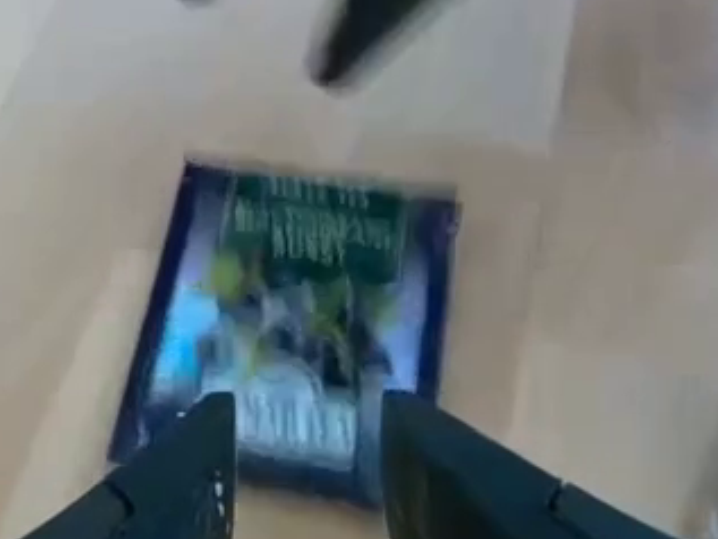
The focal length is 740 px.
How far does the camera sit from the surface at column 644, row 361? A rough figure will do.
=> approx. 167 mm
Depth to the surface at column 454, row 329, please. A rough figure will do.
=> approx. 166 mm
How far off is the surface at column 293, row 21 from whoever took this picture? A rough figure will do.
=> approx. 206 mm
